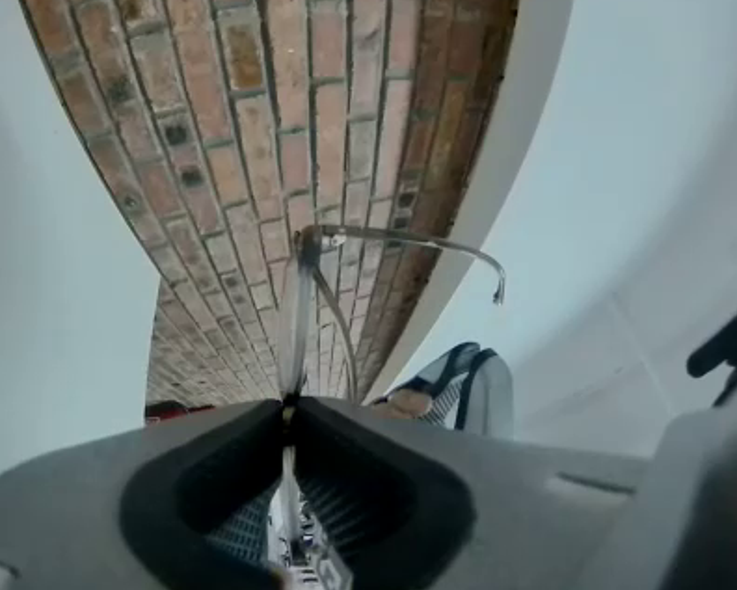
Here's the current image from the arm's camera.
> I'd like the distance from the camera to the spot at pixel (49,300).
About 188 mm from the camera.
> What distance is the spot at pixel (354,21) from the camera at?
The camera is 289 mm from the spot at pixel (354,21).
> Which of the spot at pixel (378,436) or the spot at pixel (224,54) is the shorter distance from the camera?
The spot at pixel (378,436) sits closer.
> how far behind the spot at pixel (466,105), depth-wise, is the spot at pixel (548,218)?
128 mm, approximately.
> Tell me the distance from the viewpoint to the spot at pixel (51,164).
181 mm.
